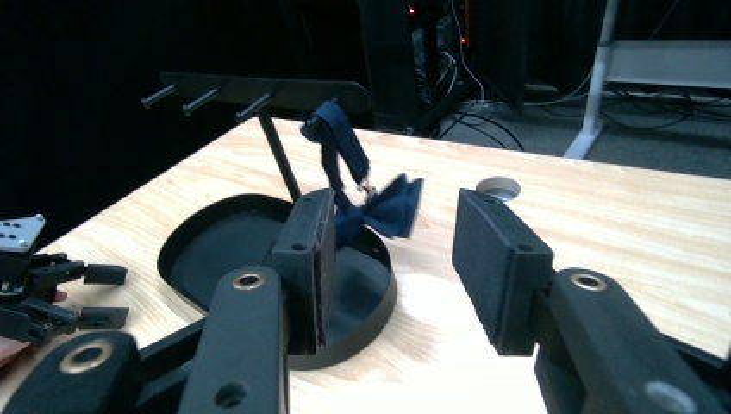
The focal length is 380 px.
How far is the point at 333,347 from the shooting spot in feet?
0.954

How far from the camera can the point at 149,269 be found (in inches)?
18.06

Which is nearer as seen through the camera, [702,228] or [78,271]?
[702,228]

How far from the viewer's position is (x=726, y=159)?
4.293 feet

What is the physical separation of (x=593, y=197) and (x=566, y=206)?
3.2 centimetres

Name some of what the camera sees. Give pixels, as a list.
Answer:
- tray [362, 318]
- bow tie [380, 207]

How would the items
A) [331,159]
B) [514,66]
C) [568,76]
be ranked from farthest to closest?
1. [568,76]
2. [514,66]
3. [331,159]

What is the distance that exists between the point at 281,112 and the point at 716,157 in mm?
1668

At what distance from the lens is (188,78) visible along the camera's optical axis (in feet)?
1.169

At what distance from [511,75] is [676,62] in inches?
21.45

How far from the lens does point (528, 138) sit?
164.3cm

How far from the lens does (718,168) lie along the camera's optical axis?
128.4cm

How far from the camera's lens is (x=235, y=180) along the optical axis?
590 millimetres

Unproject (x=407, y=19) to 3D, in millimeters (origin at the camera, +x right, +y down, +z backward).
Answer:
(170, -740, -1479)

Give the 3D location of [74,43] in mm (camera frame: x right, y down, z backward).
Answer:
(-722, -405, -926)

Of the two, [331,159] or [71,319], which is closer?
[331,159]

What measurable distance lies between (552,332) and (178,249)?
47.5 centimetres

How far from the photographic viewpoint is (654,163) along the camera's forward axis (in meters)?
1.366
